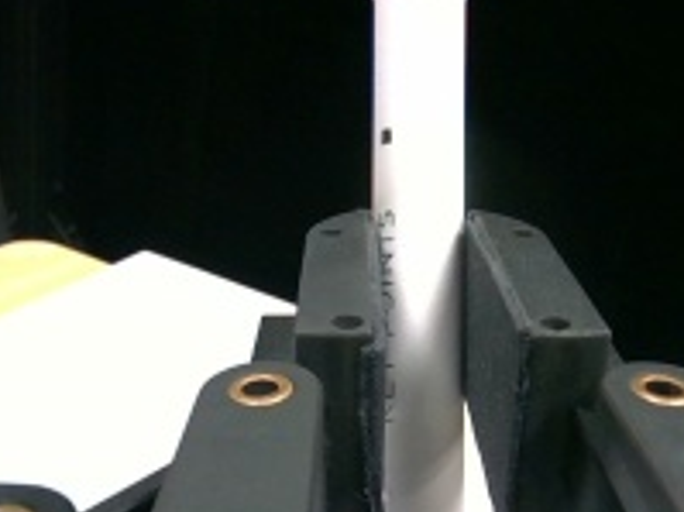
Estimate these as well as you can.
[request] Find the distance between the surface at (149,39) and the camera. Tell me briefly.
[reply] Looks like 1.110 m.
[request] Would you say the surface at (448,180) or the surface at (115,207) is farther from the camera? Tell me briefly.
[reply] The surface at (115,207), by depth.
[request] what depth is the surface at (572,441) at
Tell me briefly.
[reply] Roughly 0.079 m.
